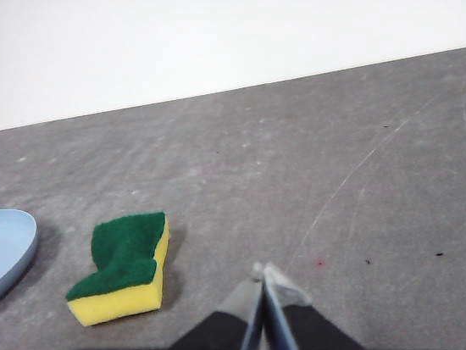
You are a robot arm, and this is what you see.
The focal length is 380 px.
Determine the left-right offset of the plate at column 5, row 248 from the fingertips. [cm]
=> Roughly 27.4 centimeters to the left for the plate at column 5, row 248.
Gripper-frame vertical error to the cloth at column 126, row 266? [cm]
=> In the tool frame, the vertical correction needed to align with the cloth at column 126, row 266 is 8.2 centimeters down.
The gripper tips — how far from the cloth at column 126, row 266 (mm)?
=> Looks like 197 millimeters.
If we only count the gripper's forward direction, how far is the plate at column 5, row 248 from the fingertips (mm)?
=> About 246 millimeters, forward only.
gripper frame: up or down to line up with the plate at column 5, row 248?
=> For pointing at the plate at column 5, row 248, the required vertical shift in the tool frame is down.
